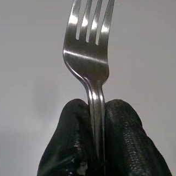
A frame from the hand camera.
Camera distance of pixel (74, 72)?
Judging by eye, pixel (74, 72) is 10.8 cm from the camera.
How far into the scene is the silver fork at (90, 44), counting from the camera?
From the viewpoint of this photo, the silver fork at (90, 44) is 12.1 cm away.
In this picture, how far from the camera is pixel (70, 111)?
Pixel (70, 111) lies at roughly 8.2 cm from the camera.
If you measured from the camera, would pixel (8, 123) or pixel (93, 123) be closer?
Between pixel (8, 123) and pixel (93, 123), the one closer to the camera is pixel (93, 123).
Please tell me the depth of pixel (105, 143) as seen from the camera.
Pixel (105, 143) is at a depth of 8.2 cm.
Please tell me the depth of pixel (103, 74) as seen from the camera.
The camera sees pixel (103, 74) at a depth of 11.1 cm.
